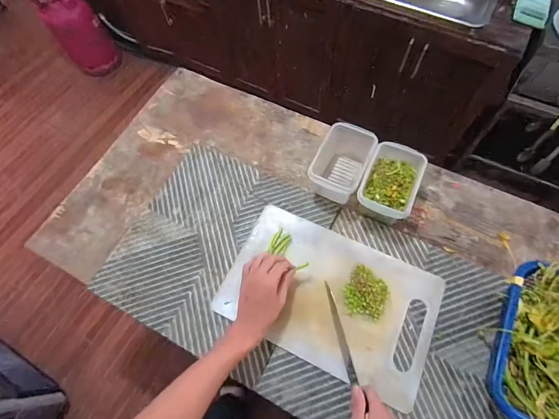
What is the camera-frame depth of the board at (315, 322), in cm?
61.7
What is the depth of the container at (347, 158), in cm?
70.4
